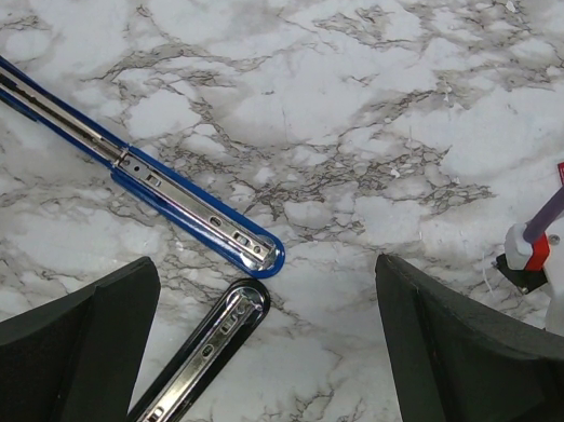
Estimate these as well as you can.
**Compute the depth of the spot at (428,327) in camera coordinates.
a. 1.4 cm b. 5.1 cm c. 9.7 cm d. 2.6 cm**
c

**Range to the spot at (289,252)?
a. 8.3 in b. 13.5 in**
b

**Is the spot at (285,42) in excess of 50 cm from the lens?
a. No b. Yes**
a

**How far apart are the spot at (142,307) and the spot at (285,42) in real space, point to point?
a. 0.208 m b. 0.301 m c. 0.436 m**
b

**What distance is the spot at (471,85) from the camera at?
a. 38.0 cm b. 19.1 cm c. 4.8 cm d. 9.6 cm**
a

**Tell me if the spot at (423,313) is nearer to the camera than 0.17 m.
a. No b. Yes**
b

